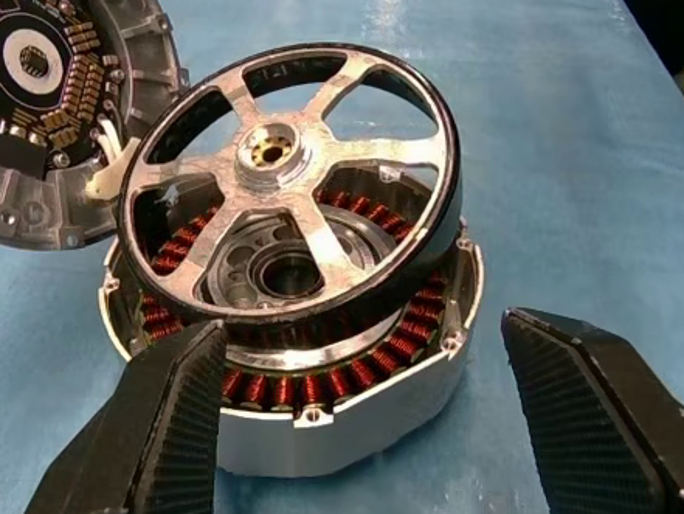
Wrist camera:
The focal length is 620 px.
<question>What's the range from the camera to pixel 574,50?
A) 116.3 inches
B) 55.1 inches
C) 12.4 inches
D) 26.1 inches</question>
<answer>C</answer>
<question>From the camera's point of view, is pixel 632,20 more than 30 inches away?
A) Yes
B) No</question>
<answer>B</answer>
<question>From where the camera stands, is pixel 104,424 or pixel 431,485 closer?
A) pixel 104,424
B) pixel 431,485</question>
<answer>A</answer>
